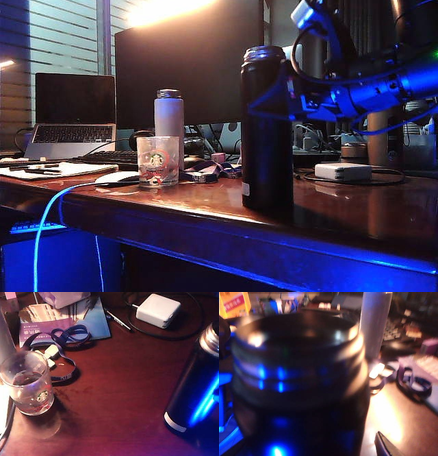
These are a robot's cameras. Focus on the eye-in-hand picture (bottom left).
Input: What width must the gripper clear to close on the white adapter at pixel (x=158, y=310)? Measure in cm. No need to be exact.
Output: About 8 centimetres.
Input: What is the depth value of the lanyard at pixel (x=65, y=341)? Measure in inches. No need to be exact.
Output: About 21 inches.
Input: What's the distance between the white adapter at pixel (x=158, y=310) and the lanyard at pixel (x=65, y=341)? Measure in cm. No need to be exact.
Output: About 23 centimetres.
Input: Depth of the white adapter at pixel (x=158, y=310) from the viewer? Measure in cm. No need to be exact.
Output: About 56 centimetres.
